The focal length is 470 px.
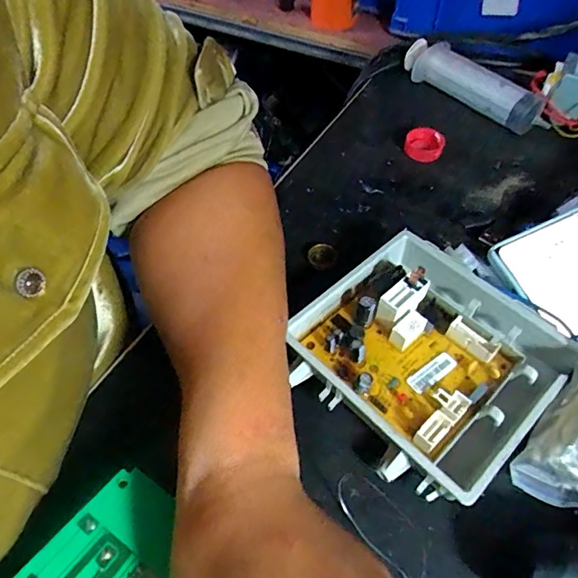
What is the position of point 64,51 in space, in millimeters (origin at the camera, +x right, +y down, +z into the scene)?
(-84, -89, 173)

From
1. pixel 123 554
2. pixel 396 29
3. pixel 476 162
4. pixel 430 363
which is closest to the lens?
pixel 123 554

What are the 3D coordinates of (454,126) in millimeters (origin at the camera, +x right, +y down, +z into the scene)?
(142, -140, 400)

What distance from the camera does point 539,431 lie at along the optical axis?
0.23 meters

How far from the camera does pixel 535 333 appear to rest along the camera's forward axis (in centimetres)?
25.9

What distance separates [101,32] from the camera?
0.612ft

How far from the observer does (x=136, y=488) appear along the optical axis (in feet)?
0.68

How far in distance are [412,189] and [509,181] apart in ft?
0.26

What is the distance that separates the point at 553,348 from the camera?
0.839ft

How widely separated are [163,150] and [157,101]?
0.03m

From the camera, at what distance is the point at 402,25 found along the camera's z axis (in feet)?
1.85

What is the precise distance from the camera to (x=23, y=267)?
0.16 m

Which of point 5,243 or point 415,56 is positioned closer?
point 5,243

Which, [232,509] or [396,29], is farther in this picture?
[396,29]

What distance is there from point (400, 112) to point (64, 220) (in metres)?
0.34

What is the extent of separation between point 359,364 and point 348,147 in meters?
0.21

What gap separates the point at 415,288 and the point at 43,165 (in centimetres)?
18.9

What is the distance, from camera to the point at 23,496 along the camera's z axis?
0.18 m

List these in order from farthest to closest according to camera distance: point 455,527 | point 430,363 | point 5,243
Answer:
point 430,363 → point 455,527 → point 5,243

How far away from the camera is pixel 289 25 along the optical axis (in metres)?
0.63

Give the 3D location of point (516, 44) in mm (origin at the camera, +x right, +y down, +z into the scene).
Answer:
(219, -236, 449)

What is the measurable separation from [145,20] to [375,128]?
0.24 meters

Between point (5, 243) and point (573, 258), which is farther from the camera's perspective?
point (573, 258)
